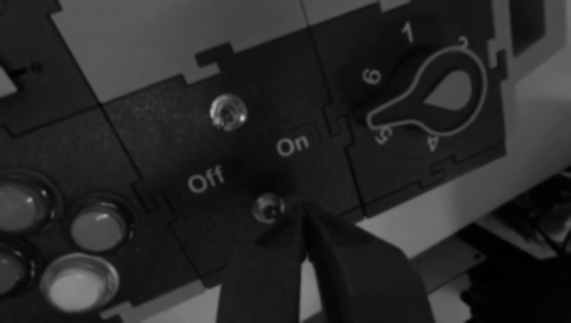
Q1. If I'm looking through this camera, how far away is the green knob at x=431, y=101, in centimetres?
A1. 13.8

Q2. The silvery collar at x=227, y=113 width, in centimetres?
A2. 1.7

